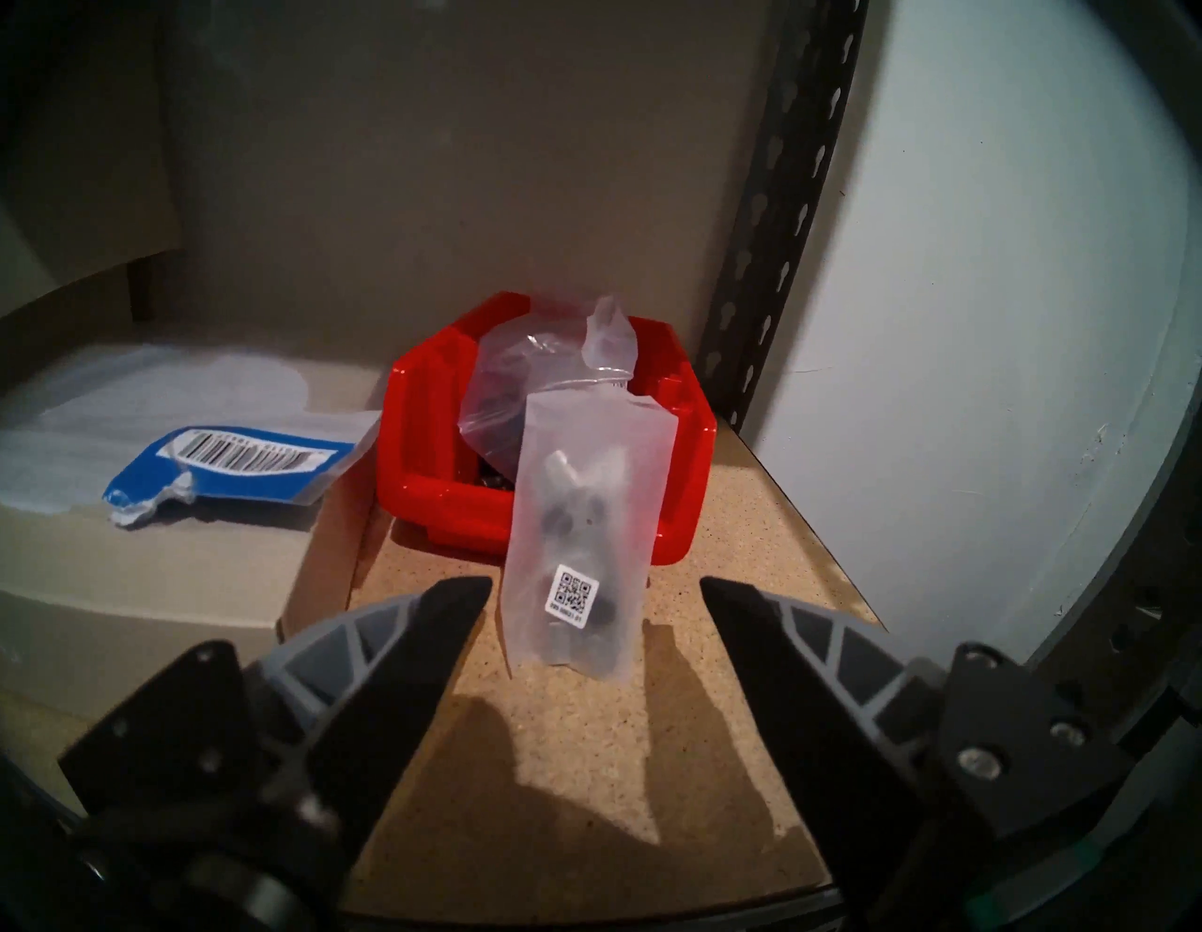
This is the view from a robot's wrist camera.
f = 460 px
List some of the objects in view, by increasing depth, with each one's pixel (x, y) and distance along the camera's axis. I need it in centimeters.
- blue plastic package: [187, 464]; 10.2 cm
- translucent plastic bag: [591, 484]; 13.6 cm
- red plastic bin: [427, 476]; 15.5 cm

